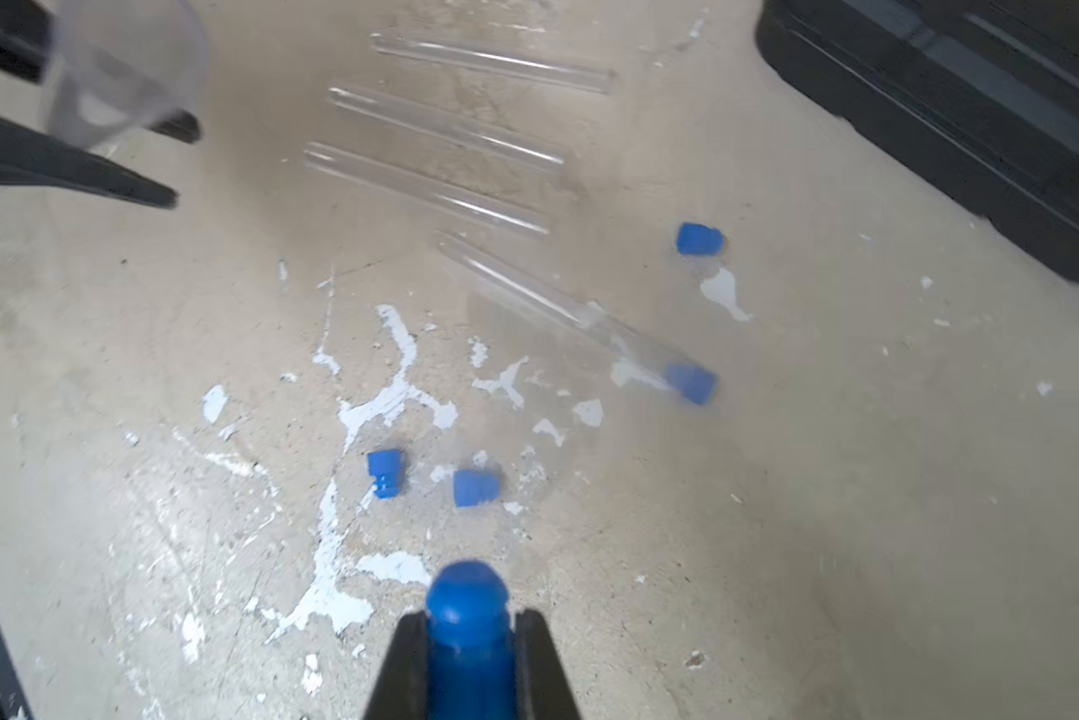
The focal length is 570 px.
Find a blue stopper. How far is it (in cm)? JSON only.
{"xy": [468, 600], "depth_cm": 8.6}
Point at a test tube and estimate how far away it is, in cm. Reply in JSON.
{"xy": [501, 61], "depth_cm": 35.4}
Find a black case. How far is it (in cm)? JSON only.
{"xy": [1050, 65], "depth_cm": 26.7}
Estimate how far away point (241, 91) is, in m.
0.35
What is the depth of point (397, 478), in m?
0.27
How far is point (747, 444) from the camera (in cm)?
28.1
